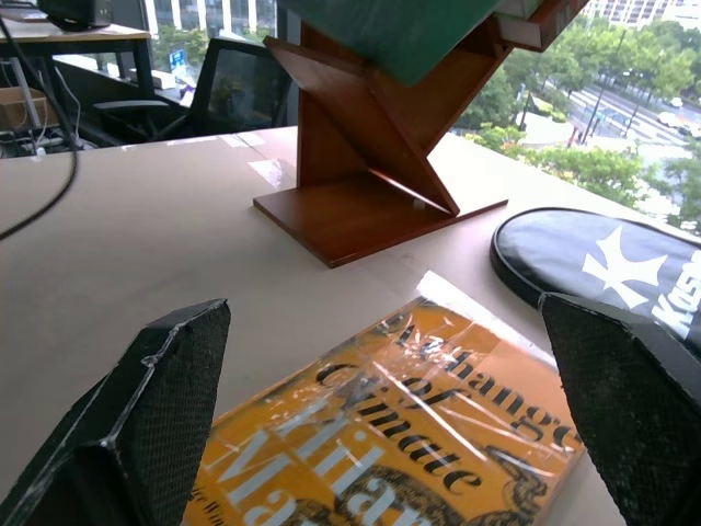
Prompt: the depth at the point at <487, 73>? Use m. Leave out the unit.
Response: 0.398

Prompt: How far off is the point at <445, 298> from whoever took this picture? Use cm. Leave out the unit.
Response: 36.1

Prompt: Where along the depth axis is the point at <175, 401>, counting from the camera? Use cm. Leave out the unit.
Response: 7.2

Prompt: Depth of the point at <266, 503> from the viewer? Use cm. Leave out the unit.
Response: 19.1

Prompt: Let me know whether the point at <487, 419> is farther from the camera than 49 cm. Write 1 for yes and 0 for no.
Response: 0

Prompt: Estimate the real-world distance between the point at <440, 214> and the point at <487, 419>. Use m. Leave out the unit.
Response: 0.281

